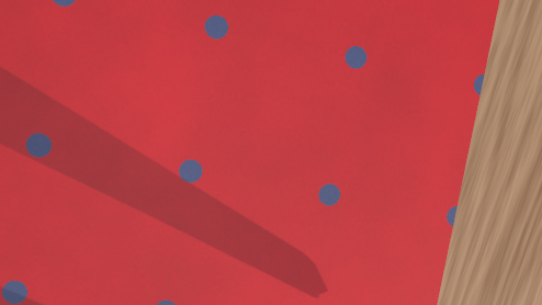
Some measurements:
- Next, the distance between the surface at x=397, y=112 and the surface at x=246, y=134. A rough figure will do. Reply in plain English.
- roughly 4 cm
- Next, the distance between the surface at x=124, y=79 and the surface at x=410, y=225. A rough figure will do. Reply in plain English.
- roughly 9 cm
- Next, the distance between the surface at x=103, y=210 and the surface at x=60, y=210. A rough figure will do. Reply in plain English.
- roughly 1 cm
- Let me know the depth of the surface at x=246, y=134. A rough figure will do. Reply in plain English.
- Depth: 15 cm.
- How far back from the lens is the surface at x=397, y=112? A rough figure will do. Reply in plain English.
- Its depth is about 16 cm.
